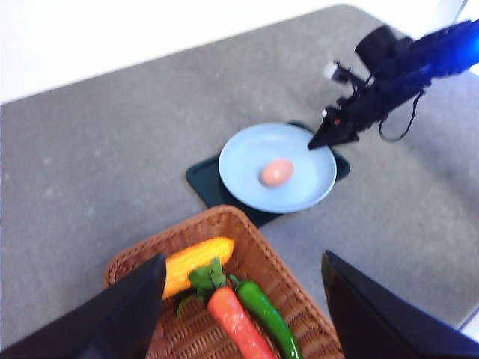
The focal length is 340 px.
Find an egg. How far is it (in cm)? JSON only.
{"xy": [277, 172], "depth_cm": 59.7}
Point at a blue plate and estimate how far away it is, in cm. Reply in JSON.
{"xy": [247, 153], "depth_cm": 65.1}
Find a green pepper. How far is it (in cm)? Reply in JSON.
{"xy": [269, 315], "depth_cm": 41.4}
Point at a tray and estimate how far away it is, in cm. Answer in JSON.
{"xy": [202, 180], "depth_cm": 60.0}
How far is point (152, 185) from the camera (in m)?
0.590
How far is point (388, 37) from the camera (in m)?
0.539
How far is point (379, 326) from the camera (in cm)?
8.3
